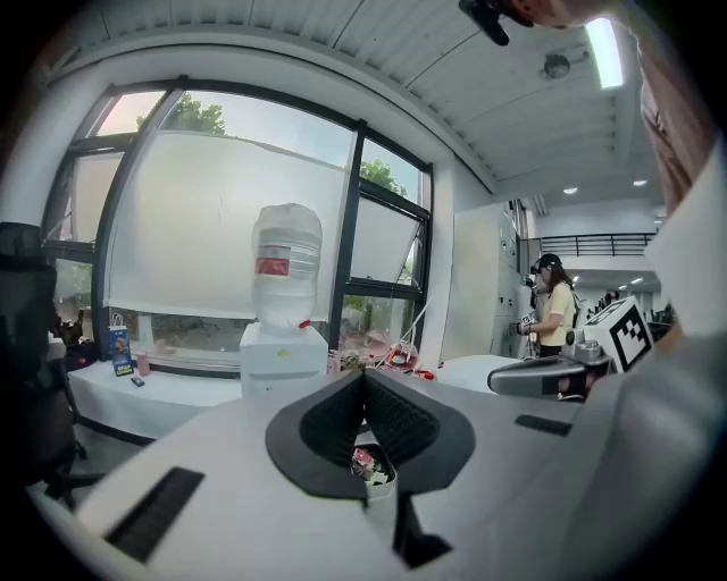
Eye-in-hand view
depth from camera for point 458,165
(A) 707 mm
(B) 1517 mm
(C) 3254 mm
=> B
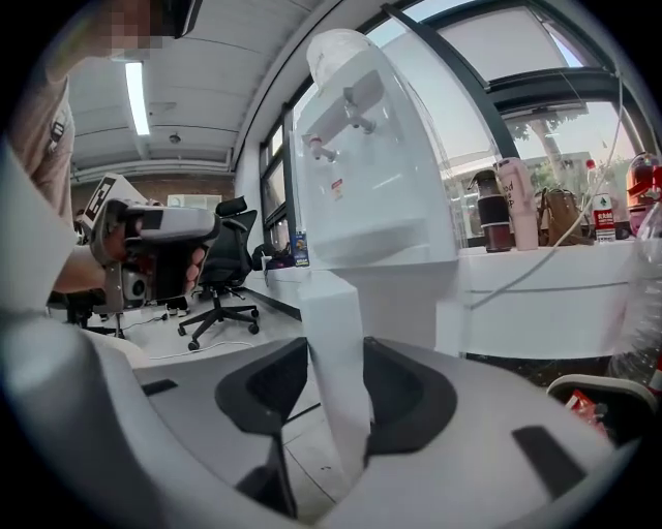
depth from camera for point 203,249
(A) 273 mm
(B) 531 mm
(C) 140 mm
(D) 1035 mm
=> C
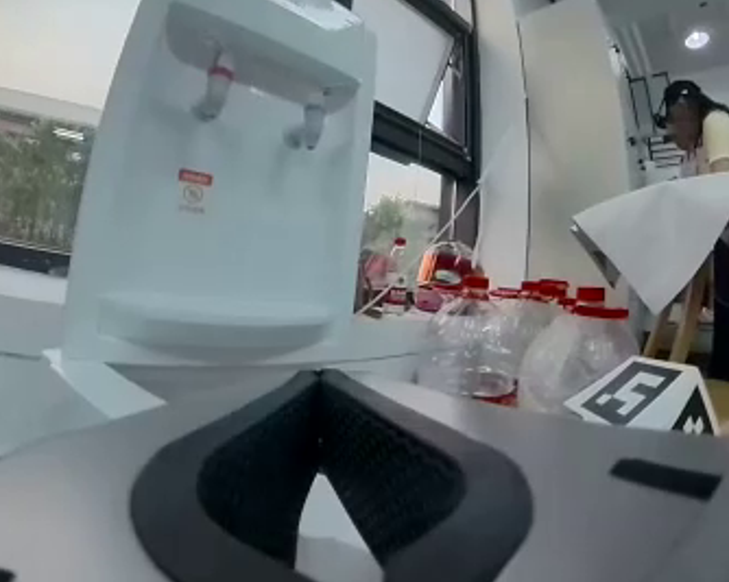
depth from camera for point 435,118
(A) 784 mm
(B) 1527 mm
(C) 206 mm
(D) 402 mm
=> B
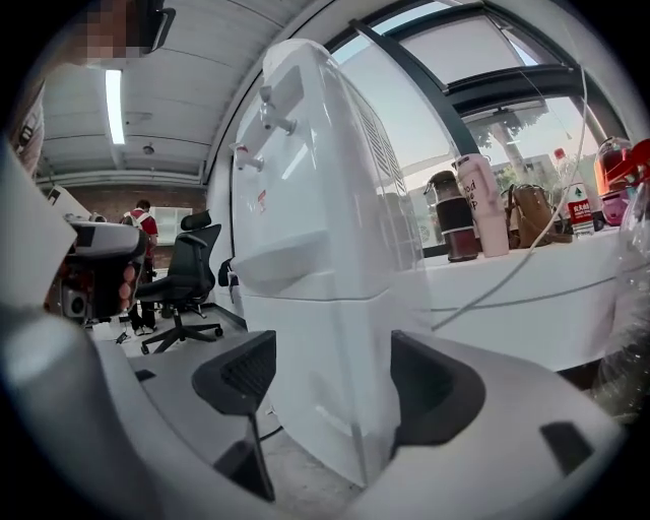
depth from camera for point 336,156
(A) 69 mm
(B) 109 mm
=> B
